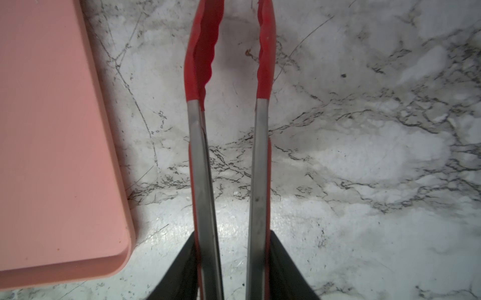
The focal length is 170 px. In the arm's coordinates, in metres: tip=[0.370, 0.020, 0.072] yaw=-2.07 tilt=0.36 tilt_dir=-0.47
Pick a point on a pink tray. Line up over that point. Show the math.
Pink tray: at (52, 130)
Spot straight below the gripper: (232, 195)
Gap right in the image ≈ -0.157 m
Gap up in the image ≈ 0.056 m
Image right, in the arm's axes = (cos(yaw), sin(yaw)) = (cos(-2.07), sin(-2.07)) = (-0.479, -0.878)
Image up, in the arm's axes = (-sin(yaw), cos(yaw)) = (0.878, -0.479)
Move = gap right × image right + gap up × image up = -0.157 × (-0.479, -0.878) + 0.056 × (0.878, -0.479) = (0.124, 0.111) m
Target = tip + move = (0.370, 0.020) + (0.124, 0.111) = (0.494, 0.131) m
Distance to move = √(0.124² + 0.111²) = 0.166 m
Lined up before the move (within 0.02 m)? 0.166 ≥ 0.02, so no
